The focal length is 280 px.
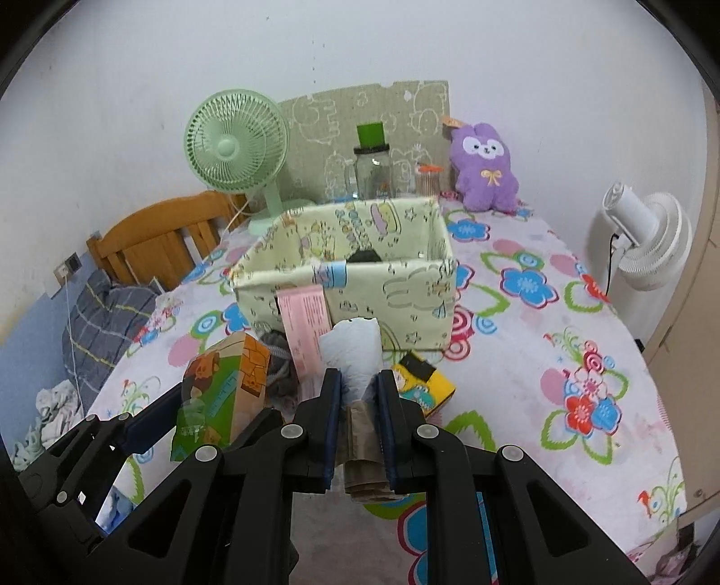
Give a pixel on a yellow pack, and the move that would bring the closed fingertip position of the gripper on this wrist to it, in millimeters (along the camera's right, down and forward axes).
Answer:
(424,380), offset (50, 19, 77)

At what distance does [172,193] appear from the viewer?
2.273 ft

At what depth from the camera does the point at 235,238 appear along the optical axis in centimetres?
58.6

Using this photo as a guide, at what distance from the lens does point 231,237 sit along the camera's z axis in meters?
0.60

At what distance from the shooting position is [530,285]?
0.31 metres

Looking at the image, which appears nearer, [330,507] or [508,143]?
[330,507]

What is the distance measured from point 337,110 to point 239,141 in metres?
0.27

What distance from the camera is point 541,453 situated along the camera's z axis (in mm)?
157

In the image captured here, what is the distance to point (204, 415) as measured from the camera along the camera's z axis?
4.35 inches

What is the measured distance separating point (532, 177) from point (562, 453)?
66.7 centimetres

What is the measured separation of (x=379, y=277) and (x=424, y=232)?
15.5 cm

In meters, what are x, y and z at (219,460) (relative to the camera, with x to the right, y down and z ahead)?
(-0.039, 0.043, 0.062)

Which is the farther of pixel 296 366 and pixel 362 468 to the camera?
pixel 296 366

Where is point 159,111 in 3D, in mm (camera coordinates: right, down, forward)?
(-603, -597, 511)

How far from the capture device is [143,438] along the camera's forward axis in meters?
0.10

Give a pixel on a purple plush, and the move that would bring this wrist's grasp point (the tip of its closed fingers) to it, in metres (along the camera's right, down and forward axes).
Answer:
(484, 168), offset (0.251, -0.315, 0.332)

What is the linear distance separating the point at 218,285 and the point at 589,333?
0.54m

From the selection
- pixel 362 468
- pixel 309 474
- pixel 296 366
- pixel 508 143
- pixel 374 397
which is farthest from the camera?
pixel 508 143

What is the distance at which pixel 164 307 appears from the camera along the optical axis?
407mm
